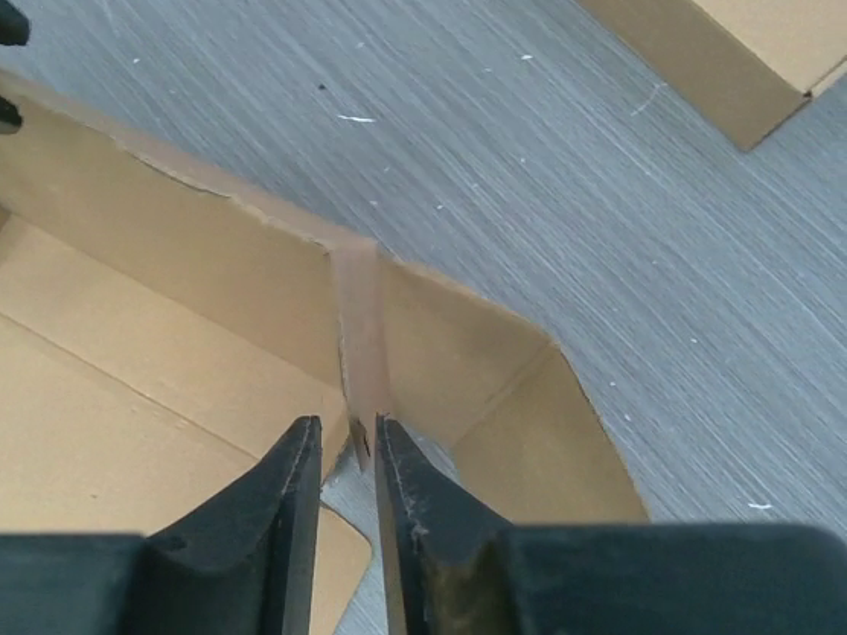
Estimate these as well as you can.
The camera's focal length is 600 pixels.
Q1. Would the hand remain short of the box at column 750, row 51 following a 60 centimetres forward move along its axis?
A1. no

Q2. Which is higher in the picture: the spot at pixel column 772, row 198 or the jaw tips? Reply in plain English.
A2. The spot at pixel column 772, row 198 is higher in the picture.

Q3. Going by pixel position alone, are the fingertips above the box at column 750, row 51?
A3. No.

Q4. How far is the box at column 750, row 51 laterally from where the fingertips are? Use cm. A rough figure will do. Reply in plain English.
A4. The lateral move that lines the hand up with the box at column 750, row 51 is 22 centimetres right.

